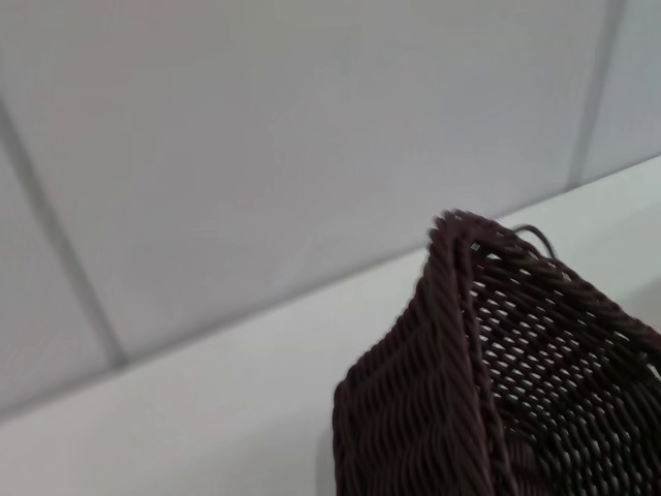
Q1. The point at (94, 89) vs the point at (653, 33): is the first one farther from the camera? Return a boolean.
A1. False

Q2. What is the depth separation between the point at (42, 465) and the point at (607, 22), the farther of the two?
A2. Seen from the camera, the point at (607, 22) lies further off than the point at (42, 465) by about 7.5 cm.

Q3. How far from the camera would you say the point at (441, 45) is?
A3. Measured from the camera, the point at (441, 45) is 49.0 cm away.

Q4. Not the pixel distance, the real one: how far is the point at (94, 89) from the point at (415, 105)?
A4. Going straight from the point at (94, 89) to the point at (415, 105) covers 25.0 cm.

Q5. what is distance between the point at (54, 282) and the point at (607, 22)
A5. Measured point to point, the point at (54, 282) and the point at (607, 22) are 50.3 cm apart.

